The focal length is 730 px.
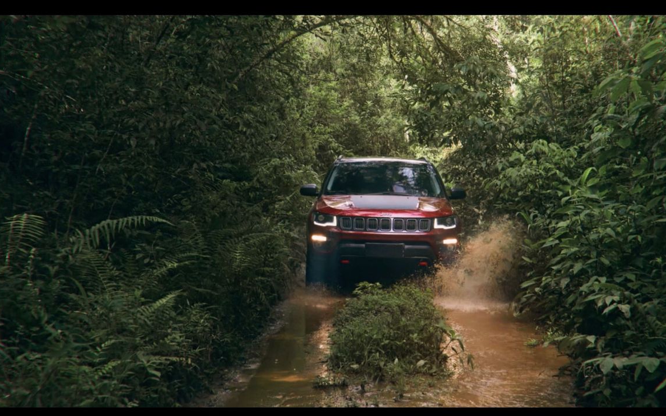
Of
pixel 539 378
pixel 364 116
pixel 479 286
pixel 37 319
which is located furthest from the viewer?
pixel 364 116

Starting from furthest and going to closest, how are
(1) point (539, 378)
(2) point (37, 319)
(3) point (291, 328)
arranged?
(3) point (291, 328) → (1) point (539, 378) → (2) point (37, 319)

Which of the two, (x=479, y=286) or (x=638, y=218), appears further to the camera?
(x=479, y=286)

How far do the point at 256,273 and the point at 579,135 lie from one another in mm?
4754

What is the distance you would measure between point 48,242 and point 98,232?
2.20ft

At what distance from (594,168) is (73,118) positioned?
5.14m

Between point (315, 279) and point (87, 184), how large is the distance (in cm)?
374

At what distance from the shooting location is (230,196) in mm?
9334

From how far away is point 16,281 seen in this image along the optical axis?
5.36 metres

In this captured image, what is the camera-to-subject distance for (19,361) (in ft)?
15.0

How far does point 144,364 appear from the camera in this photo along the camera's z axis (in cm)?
495

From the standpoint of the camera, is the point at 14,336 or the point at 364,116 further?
the point at 364,116

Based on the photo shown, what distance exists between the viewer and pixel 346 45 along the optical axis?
15.2m

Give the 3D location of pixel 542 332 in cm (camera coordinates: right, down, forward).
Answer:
(243, 144, 844)

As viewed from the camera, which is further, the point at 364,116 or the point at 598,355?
the point at 364,116

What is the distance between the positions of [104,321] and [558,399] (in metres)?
3.66

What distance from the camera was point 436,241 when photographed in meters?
9.82

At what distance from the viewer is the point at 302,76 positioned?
622 inches

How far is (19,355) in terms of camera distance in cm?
516

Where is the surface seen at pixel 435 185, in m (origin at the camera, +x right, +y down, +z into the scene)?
(1.57, -0.34, 11.18)

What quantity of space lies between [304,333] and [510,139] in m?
4.68

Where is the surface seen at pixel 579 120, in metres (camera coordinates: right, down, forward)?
(3.45, -1.22, 10.18)

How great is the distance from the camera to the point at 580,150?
968 cm
